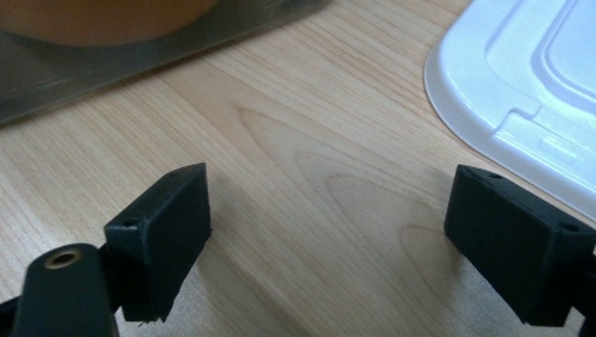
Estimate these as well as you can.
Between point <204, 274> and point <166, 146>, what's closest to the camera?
point <204, 274>

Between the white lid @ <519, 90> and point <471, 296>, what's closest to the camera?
point <471, 296>

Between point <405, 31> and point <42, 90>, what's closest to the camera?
point <42, 90>

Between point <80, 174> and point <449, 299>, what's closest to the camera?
point <449, 299>

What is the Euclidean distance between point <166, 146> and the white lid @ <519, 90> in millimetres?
137

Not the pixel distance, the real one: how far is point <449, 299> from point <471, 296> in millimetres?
7

